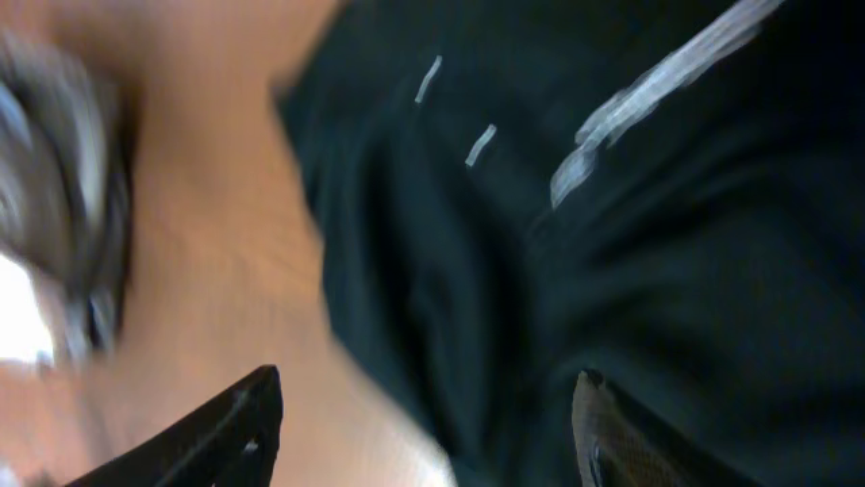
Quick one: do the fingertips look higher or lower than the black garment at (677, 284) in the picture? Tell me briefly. In the picture, the fingertips appear lower than the black garment at (677, 284).
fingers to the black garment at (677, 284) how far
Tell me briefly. The Euclidean distance from the gripper fingertips to the black garment at (677, 284) is 5.2 in.
